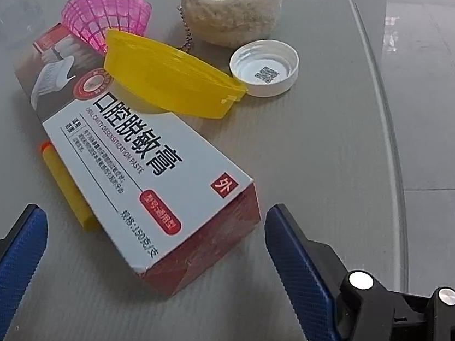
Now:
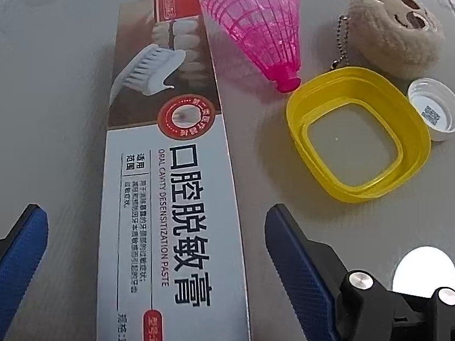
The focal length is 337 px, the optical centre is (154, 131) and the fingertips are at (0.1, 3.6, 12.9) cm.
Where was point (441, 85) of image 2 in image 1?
[280, 44]
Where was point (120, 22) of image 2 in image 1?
[16, 67]
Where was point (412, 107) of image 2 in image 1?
[228, 70]
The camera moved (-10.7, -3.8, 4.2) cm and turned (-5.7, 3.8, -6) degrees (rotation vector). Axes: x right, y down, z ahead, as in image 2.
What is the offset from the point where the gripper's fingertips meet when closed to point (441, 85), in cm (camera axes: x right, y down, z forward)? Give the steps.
Match in image 1: (280, 44)
Lens distortion: too large to triangulate
Estimated depth: about 15.2 cm
Right of the camera: about 17.9 cm
Down from the camera: about -2.9 cm
From the fingertips = (right, down, depth) - fingertips = (17.9, -2.9, 15.2) - (0.1, 3.6, 12.9) = (17.8, -6.5, 2.3) cm
Would closing now pinch that exact spot? no
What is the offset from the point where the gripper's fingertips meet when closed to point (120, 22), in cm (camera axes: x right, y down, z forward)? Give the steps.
Match in image 1: (16, 67)
Lens distortion: too large to triangulate
Estimated depth: about 19.9 cm
Right of the camera: about -2.1 cm
Down from the camera: about -6.7 cm
From the fingertips = (right, down, depth) - fingertips = (-2.1, -6.7, 19.9) - (0.1, 3.6, 12.9) = (-2.2, -10.3, 7.0) cm
Would closing now pinch that exact spot? no
